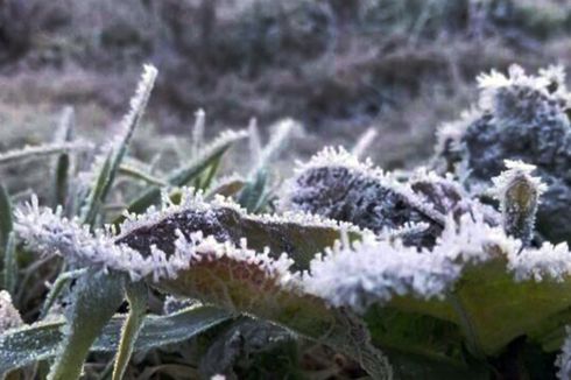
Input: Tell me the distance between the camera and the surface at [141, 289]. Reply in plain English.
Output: It's roughly 214 mm from the lens.
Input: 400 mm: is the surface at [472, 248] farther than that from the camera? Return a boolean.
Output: False
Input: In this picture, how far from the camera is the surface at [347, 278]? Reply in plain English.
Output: 186 mm, roughly.
